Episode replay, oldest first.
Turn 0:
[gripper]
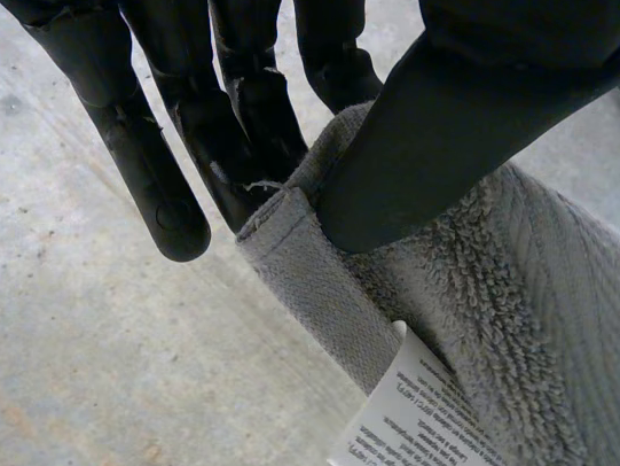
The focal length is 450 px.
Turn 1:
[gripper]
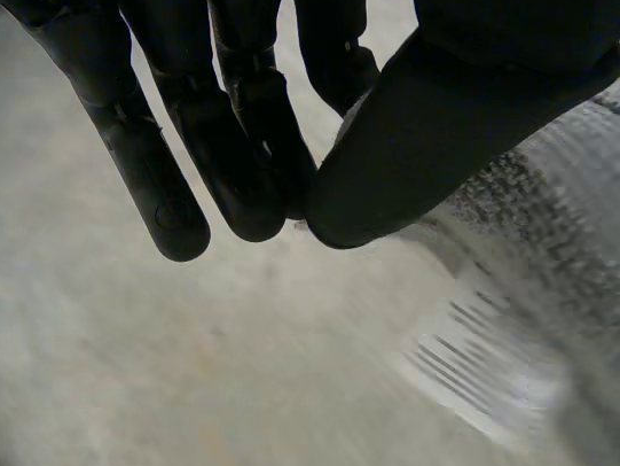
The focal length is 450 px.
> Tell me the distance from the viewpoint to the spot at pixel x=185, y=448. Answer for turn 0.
~67.7 centimetres.
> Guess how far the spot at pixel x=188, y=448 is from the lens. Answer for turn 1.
~49.2 centimetres.
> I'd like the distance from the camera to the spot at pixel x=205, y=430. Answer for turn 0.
~69.3 centimetres.
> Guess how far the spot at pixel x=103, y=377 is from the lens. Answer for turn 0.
~69.0 centimetres.
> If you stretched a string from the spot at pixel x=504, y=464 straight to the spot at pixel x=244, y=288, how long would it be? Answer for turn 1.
~35.2 centimetres.
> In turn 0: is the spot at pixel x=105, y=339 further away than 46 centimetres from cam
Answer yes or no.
Yes.
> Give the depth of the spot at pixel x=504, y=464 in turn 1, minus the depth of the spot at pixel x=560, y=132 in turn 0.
-71.5 centimetres.
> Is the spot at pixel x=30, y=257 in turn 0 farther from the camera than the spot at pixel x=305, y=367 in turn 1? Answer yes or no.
Yes.
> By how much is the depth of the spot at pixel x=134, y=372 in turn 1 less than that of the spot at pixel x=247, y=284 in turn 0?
25.4 centimetres.
